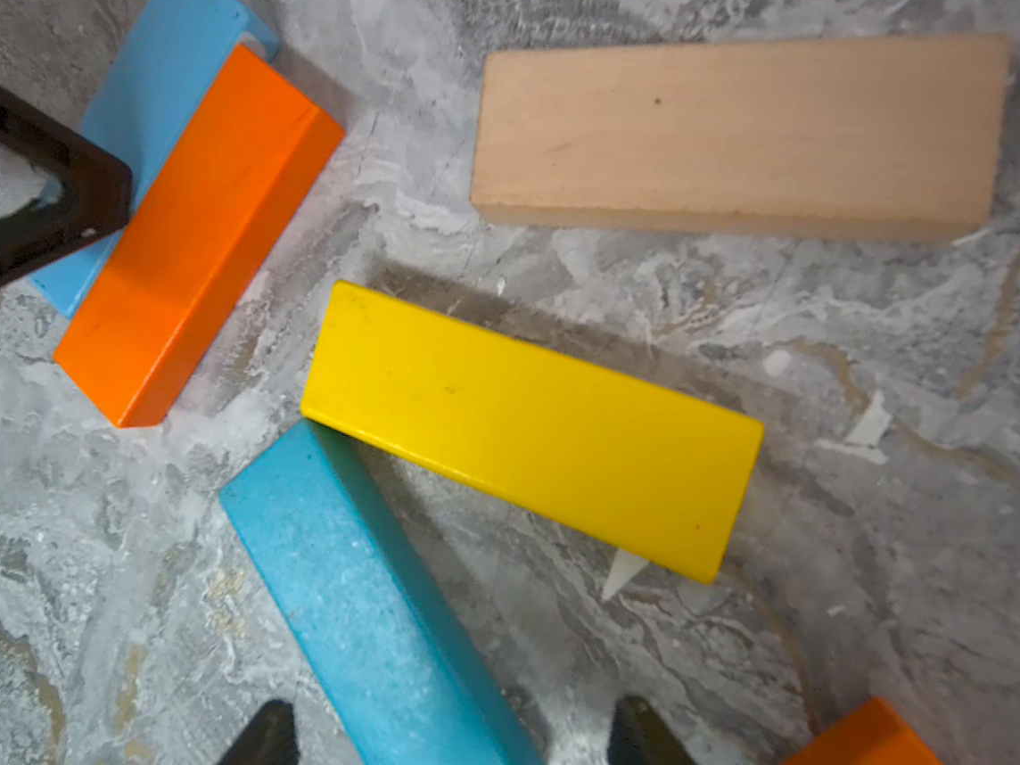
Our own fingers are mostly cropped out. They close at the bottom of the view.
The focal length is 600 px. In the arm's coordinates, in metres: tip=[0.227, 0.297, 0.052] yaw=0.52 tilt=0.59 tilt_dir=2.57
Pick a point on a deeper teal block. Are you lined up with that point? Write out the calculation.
Deeper teal block: pixel (378, 654)
Going straight down, the gripper lands at: (516, 646)
Gap right in the image ≈ -0.026 m
Gap up in the image ≈ 0.000 m
Image right, in the arm's axes = (cos(yaw), sin(yaw)) = (cos(0.52), sin(0.52)) = (0.868, 0.497)
Image up, in the arm's axes = (-sin(yaw), cos(yaw)) = (-0.497, 0.868)
Move = gap right × image right + gap up × image up = -0.026 × (0.868, 0.497) + 0.000 × (-0.497, 0.868) = (-0.023, -0.013) m
Goal = tip + move = (0.227, 0.297) + (-0.023, -0.013) = (0.204, 0.284) m
Length of the move = √((-0.023)² + (-0.013)²) = 0.026 m
Lined up (within 0.02 m)? 0.026 ≥ 0.02, so no
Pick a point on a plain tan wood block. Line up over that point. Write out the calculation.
Plain tan wood block: pixel (739, 135)
Going straight down, the gripper lands at: (516, 646)
Gap right in the image ≈ 0.045 m
Gap up in the image ≈ 0.096 m
Image right, in the arm's axes = (cos(yaw), sin(yaw)) = (cos(0.52), sin(0.52)) = (0.868, 0.497)
Image up, in the arm's axes = (-sin(yaw), cos(yaw)) = (-0.497, 0.868)
Move = gap right × image right + gap up × image up = 0.045 × (0.868, 0.497) + 0.096 × (-0.497, 0.868) = (-0.009, 0.106) m
Goal = tip + move = (0.227, 0.297) + (-0.009, 0.106) = (0.218, 0.403) m
Length of the move = √((-0.009)² + 0.106²) = 0.106 m
Lined up before moving (within 0.02 m)? 0.106 ≥ 0.02, so no
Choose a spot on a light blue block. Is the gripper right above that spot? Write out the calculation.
Light blue block: pixel (157, 79)
Going straight down, the gripper lands at: (516, 646)
Gap right in the image ≈ -0.086 m
Gap up in the image ≈ 0.125 m
Image right, in the arm's axes = (cos(yaw), sin(yaw)) = (cos(0.52), sin(0.52)) = (0.868, 0.497)
Image up, in the arm's axes = (-sin(yaw), cos(yaw)) = (-0.497, 0.868)
Move = gap right × image right + gap up × image up = -0.086 × (0.868, 0.497) + 0.125 × (-0.497, 0.868) = (-0.137, 0.066) m
Goal = tip + move = (0.227, 0.297) + (-0.137, 0.066) = (0.090, 0.363) m
Length of the move = √((-0.137)² + 0.066²) = 0.152 m
Lined up (within 0.02 m)? 0.152 ≥ 0.02, so no
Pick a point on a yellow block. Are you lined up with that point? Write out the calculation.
Yellow block: pixel (527, 431)
Going straight down, the gripper lands at: (516, 646)
Gap right in the image ≈ 0.005 m
Gap up in the image ≈ 0.045 m
Image right, in the arm's axes = (cos(yaw), sin(yaw)) = (cos(0.52), sin(0.52)) = (0.868, 0.497)
Image up, in the arm's axes = (-sin(yaw), cos(yaw)) = (-0.497, 0.868)
Move = gap right × image right + gap up × image up = 0.005 × (0.868, 0.497) + 0.045 × (-0.497, 0.868) = (-0.018, 0.042) m
Goal = tip + move = (0.227, 0.297) + (-0.018, 0.042) = (0.209, 0.339) m
Length of the move = √((-0.018)² + 0.042²) = 0.046 m
Lined up (within 0.02 m)? 0.046 ≥ 0.02, so no
